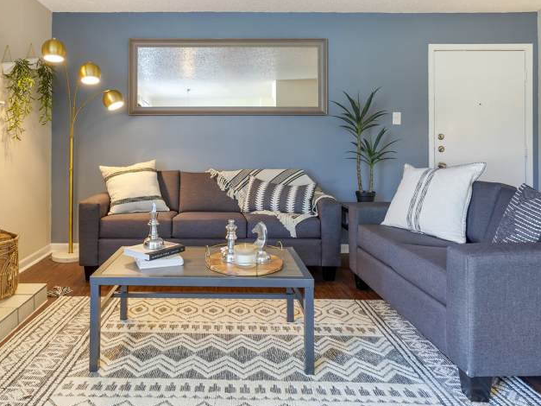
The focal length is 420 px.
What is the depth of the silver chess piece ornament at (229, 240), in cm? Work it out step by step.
Edge pixels: (233, 219), (227, 262)
Actual span ≈ 22.3 cm
Span in the image = √((233 - 227)² + (262 - 219)²) = 43 px
Depth = focal length × actual span / span in the image = 420 × 22.3 / 43 = 217.8 cm
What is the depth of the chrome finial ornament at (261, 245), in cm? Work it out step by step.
Edge pixels: (259, 221), (263, 263)
Actual span ≈ 20.6 cm
Span in the image = √((263 - 259)² + (263 - 221)²) = 42 px
Depth = focal length × actual span / span in the image = 420 × 20.6 / 42 = 206.0 cm
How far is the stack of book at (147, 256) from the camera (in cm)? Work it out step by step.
Edge pixels: (123, 253), (184, 248)
Actual span ≈ 29.3 cm
Span in the image = √((184 - 123)² + (253 - 248)²) = 61 px
Depth = focal length × actual span / span in the image = 420 × 29.3 / 61 = 201.7 cm
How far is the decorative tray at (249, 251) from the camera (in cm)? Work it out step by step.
Edge pixels: (205, 259), (284, 259)
Actual span ≈ 37.2 cm
Span in the image = 284 - 205 = 79 px
Depth = focal length × actual span / span in the image = 420 × 37.2 / 79 = 197.8 cm
